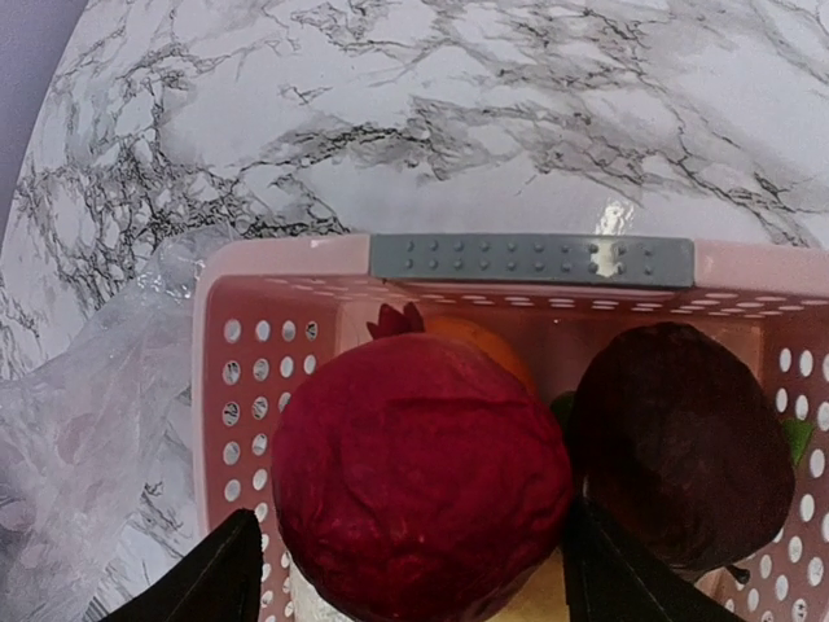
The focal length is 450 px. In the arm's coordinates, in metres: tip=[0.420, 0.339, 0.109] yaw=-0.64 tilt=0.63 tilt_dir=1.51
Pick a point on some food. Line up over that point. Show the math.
Food: pixel (421, 469)
Spot straight below the gripper: (408, 534)
Error right in the image ≈ 0.008 m
Error up in the image ≈ 0.021 m
Image right, in the arm's axes = (cos(yaw), sin(yaw)) = (cos(-0.64), sin(-0.64)) = (0.802, -0.597)
Image up, in the arm's axes = (-sin(yaw), cos(yaw)) = (0.597, 0.802)
Move = error right × image right + error up × image up = 0.008 × (0.802, -0.597) + 0.021 × (0.597, 0.802) = (0.019, 0.012) m
New position = tip + move = (0.420, 0.339) + (0.019, 0.012) = (0.439, 0.351) m
Length of the move = √(0.019² + 0.012²) = 0.022 m
Already lined up (within 0.02 m)? 0.022 ≥ 0.02, so no
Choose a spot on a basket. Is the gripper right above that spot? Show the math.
Basket: pixel (283, 305)
Spot straight below the gripper: (408, 534)
Error right in the image ≈ -0.072 m
Error up in the image ≈ 0.058 m
Image right, in the arm's axes = (cos(yaw), sin(yaw)) = (cos(-0.64), sin(-0.64)) = (0.802, -0.597)
Image up, in the arm's axes = (-sin(yaw), cos(yaw)) = (0.597, 0.802)
Move = error right × image right + error up × image up = -0.072 × (0.802, -0.597) + 0.058 × (0.597, 0.802) = (-0.023, 0.089) m
New position = tip + move = (0.420, 0.339) + (-0.023, 0.089) = (0.397, 0.428) m
Length of the move = √((-0.023)² + 0.089²) = 0.092 m
Lined up (within 0.02 m)? 0.092 ≥ 0.02, so no
